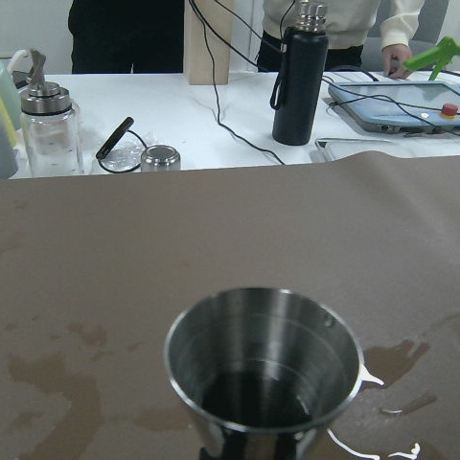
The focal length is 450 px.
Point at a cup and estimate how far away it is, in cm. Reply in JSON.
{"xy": [263, 363], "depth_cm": 19.2}
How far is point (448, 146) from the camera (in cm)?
84.3
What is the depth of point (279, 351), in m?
0.19
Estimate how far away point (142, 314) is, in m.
0.31
